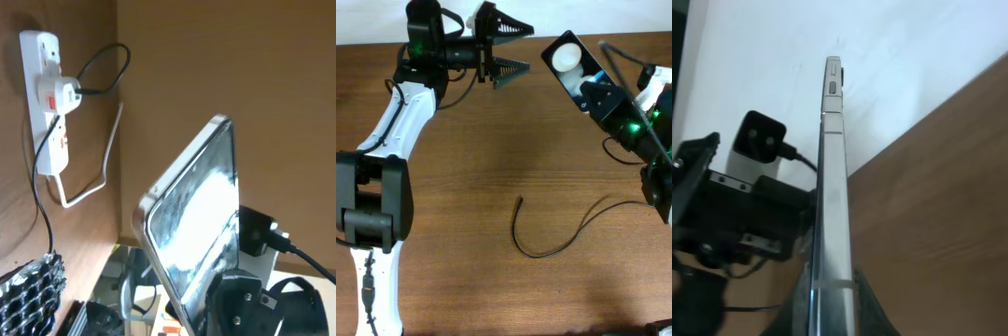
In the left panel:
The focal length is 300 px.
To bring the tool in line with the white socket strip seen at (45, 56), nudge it left.
